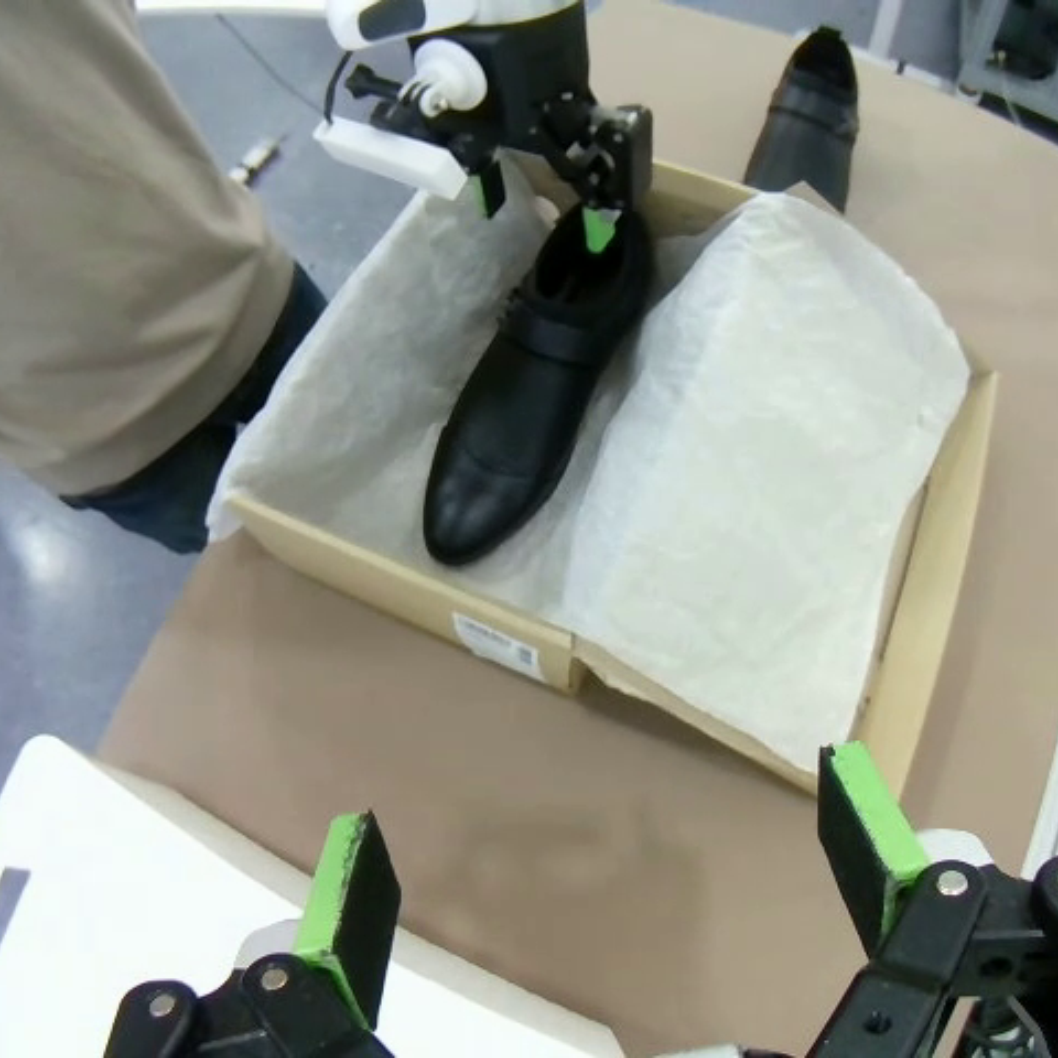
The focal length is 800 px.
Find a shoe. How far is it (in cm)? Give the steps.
Position in the image: (514, 424)
Opposite edges: (481, 360), (582, 410)
Apparent size = √((582 - 481)² + (410 - 360)²) = 113 px
Actual size ≈ 7.5 cm
Distance = focal length · actual size / apparent size = 800 · 7.5 / 113 = 53.1 cm
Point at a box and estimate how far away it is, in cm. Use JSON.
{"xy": [499, 633], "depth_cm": 41.1}
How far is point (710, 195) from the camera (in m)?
0.504
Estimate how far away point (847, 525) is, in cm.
48.0
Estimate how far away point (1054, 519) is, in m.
0.521
